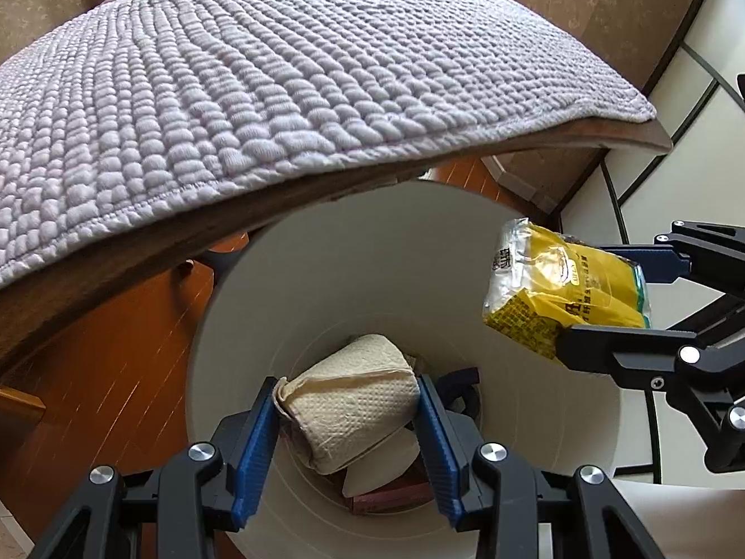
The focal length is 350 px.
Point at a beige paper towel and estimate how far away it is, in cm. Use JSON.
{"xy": [346, 404], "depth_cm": 9.8}
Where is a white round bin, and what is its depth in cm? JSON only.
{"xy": [396, 262], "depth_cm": 23.3}
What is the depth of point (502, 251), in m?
0.131
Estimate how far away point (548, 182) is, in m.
1.134
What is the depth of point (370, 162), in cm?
11.2
